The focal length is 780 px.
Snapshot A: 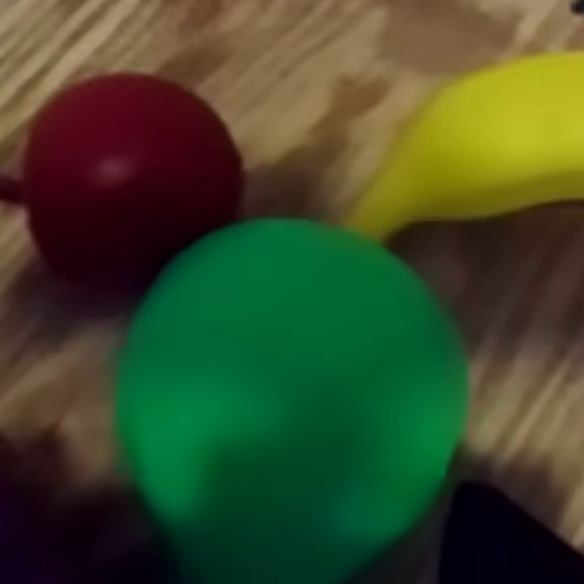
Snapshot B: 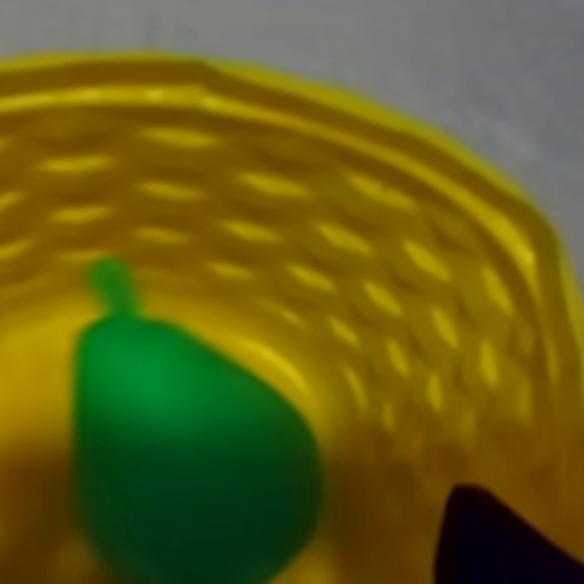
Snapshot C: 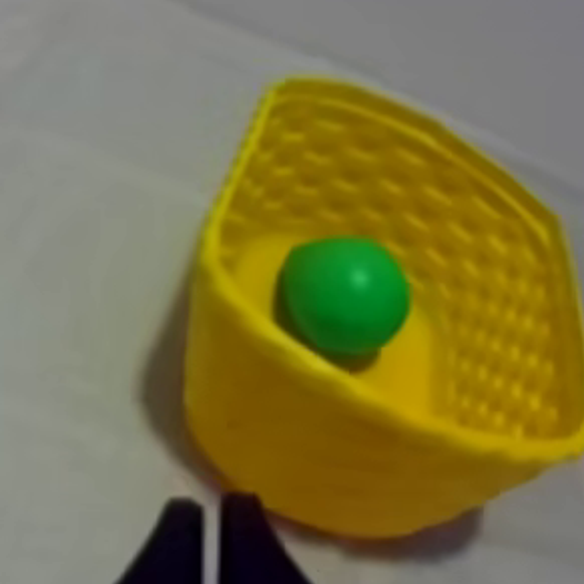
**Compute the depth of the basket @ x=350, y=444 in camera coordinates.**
approximately 0.268 meters

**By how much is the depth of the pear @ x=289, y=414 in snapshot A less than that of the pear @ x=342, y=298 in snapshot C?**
0.242 meters

